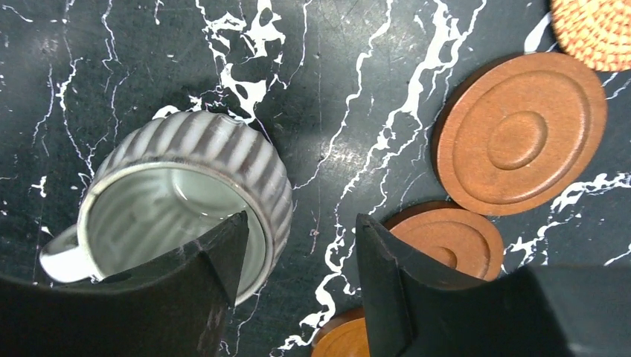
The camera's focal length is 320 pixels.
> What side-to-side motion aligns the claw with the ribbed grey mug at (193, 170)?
Left: 1.6 in
